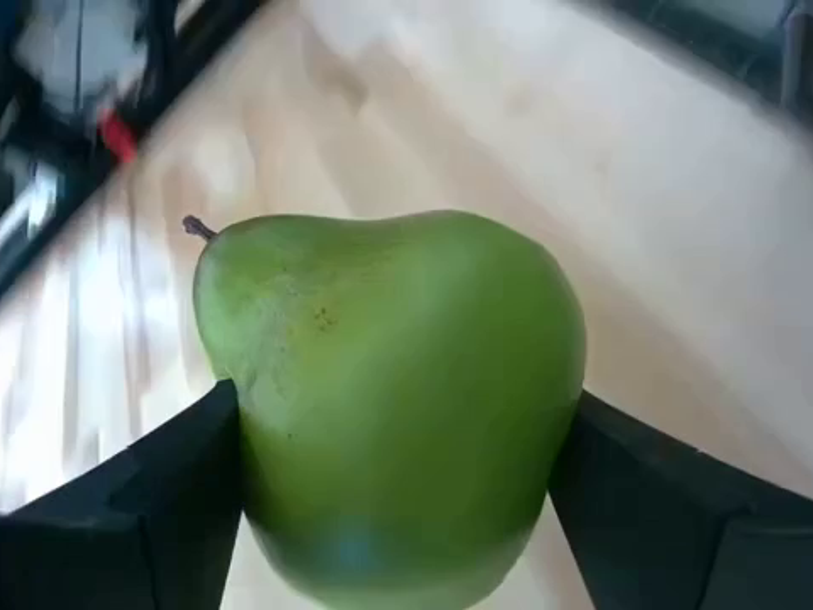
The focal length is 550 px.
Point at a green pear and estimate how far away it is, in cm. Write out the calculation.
Location: (392, 327)
Endpoints: (242, 415), (575, 407)
Size in pixels = sqrt((575 - 242)**2 + (415 - 407)**2) = 333 px
True size ~ 5.4 cm
Depth = focal length * true size / size in pixels = 550 * 5.4 / 333 = 8.9 cm
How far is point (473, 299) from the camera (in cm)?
8.4
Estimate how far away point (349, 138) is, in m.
0.326
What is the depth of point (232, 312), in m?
0.105
